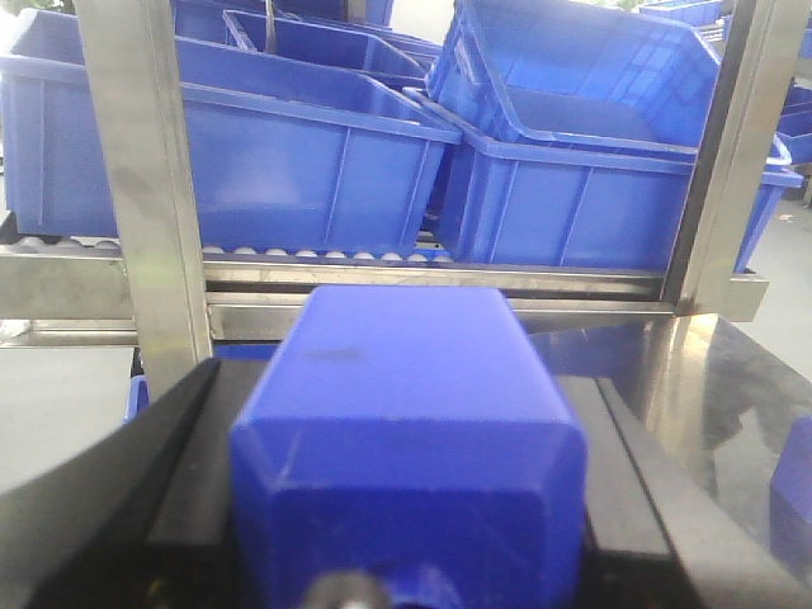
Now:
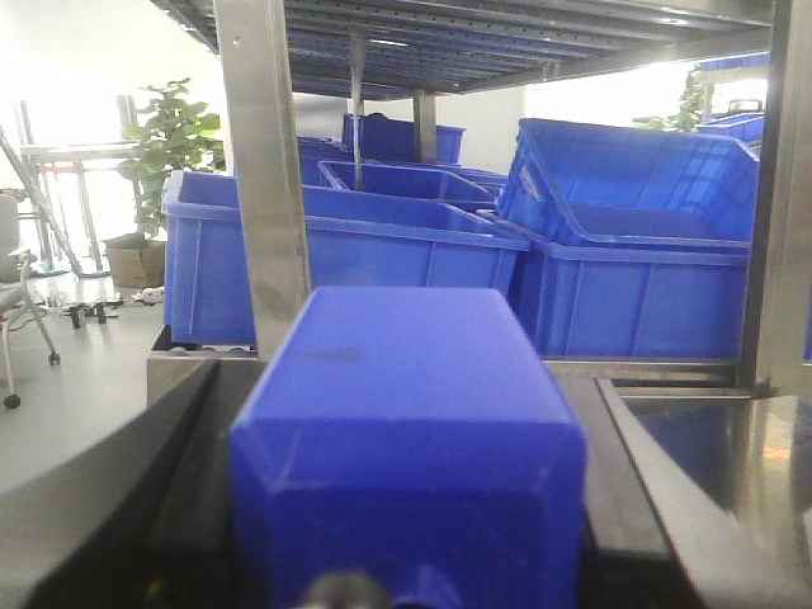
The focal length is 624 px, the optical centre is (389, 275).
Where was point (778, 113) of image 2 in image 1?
[752, 3]
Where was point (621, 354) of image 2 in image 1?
[546, 264]
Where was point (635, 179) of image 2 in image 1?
[579, 64]
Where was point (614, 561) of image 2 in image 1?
on the gripper
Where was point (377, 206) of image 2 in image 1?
[287, 74]
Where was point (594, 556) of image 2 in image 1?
on the gripper
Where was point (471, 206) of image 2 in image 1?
[398, 82]
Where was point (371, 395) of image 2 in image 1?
moved
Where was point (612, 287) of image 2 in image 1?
[545, 191]
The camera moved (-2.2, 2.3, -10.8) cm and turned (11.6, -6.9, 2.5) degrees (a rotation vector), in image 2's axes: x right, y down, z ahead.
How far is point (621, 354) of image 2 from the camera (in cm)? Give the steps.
Same point in image 1: (546, 264)
Lens distortion: small
With the camera's turn undone = (546, 264) rotated by (-11.6, 6.9, -2.5) degrees = (635, 385)
Shift in y = 385 - 354 = 31 px
Pixels from centre = 385 - 275 = 110 px
Depth = (focal length * move down - pixels from centre * move ahead) / shift = (624 * 2.3 - 110 * (-10.8)) / 31 = (1435.2 - (-1188)) / 31 = 2623.2 / 31 = 84.6 cm
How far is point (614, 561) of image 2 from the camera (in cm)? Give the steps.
Same point in image 1: it moves with the camera, so can't triangulate
Estimated depth ≈ 7.0 cm
